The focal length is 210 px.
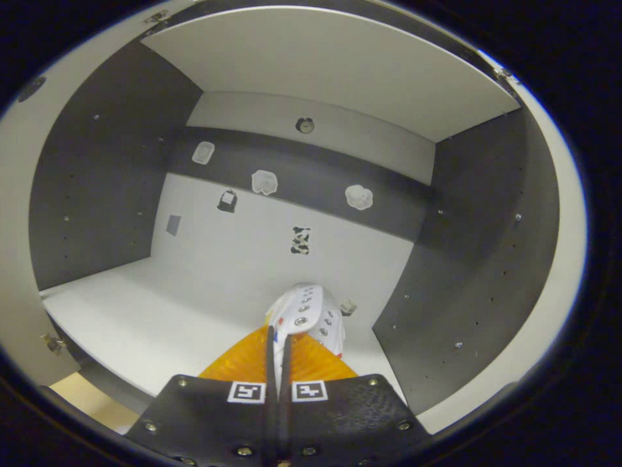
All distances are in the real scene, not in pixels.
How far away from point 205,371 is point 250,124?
42.7cm

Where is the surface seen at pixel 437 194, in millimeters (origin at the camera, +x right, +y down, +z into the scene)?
(229, -77, 317)

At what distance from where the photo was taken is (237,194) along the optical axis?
1.193 ft

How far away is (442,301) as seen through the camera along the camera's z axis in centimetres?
21.4

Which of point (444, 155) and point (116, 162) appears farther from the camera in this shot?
point (444, 155)

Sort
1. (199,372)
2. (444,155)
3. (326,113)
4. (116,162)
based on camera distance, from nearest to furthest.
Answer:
(199,372)
(116,162)
(444,155)
(326,113)

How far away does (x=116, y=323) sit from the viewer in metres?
0.145

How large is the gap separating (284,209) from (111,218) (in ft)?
1.037

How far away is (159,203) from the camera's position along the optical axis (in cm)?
35.3

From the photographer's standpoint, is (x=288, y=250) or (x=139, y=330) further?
(x=288, y=250)

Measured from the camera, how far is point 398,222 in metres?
0.383

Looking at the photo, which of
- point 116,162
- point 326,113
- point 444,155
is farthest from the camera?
point 326,113

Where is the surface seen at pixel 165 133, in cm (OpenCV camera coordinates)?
(-27.0, -22.8, 28.3)

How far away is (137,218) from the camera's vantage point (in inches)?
11.58

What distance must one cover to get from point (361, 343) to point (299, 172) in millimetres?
365

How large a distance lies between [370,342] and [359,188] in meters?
0.319

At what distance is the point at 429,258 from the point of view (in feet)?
0.951

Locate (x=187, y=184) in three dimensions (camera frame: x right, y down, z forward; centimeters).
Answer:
(-24.5, -11.6, 35.3)

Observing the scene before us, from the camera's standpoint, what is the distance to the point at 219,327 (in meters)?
0.245

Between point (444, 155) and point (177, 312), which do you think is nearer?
point (177, 312)

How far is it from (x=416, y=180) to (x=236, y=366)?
43.4 centimetres

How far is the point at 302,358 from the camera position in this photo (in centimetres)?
9.7

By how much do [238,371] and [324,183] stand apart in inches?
13.73
